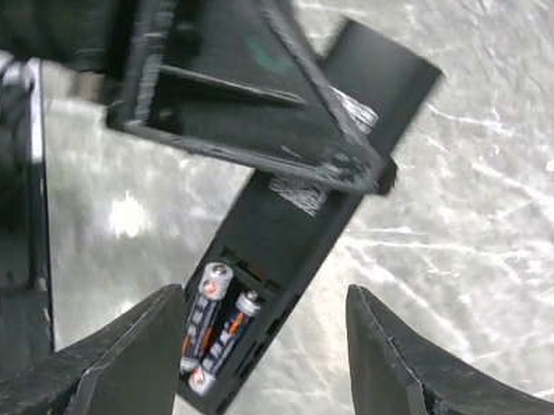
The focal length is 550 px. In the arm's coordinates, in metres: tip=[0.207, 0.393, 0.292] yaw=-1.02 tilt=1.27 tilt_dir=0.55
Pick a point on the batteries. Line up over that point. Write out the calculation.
Batteries: pixel (206, 313)
Spot straight below the gripper: (269, 339)
Offset right in the image ~ -0.023 m
Offset up in the image ~ 0.009 m
Image right, in the arm's axes = (cos(yaw), sin(yaw)) = (cos(-1.02), sin(-1.02)) = (0.523, -0.852)
Image up, in the arm's axes = (-sin(yaw), cos(yaw)) = (0.852, 0.523)
Move = offset right * image right + offset up * image up = -0.023 * (0.523, -0.852) + 0.009 * (0.852, 0.523) = (-0.004, 0.024) m
Target = tip + move = (0.207, 0.393) + (-0.004, 0.024) = (0.203, 0.417) m
Length of the move = sqrt((-0.004)**2 + 0.024**2) = 0.024 m
Already lined up (within 0.02 m)? 0.024 >= 0.02, so no
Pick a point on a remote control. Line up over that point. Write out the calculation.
Remote control: pixel (293, 228)
Spot straight below the gripper: (269, 339)
Offset right in the image ~ 0.008 m
Offset up in the image ~ 0.034 m
Image right, in the arm's axes = (cos(yaw), sin(yaw)) = (cos(-1.02), sin(-1.02)) = (0.523, -0.852)
Image up, in the arm's axes = (-sin(yaw), cos(yaw)) = (0.852, 0.523)
Move = offset right * image right + offset up * image up = 0.008 * (0.523, -0.852) + 0.034 * (0.852, 0.523) = (0.033, 0.011) m
Target = tip + move = (0.207, 0.393) + (0.033, 0.011) = (0.240, 0.404) m
Length of the move = sqrt(0.033**2 + 0.011**2) = 0.035 m
Already lined up (within 0.02 m)? 0.035 >= 0.02, so no
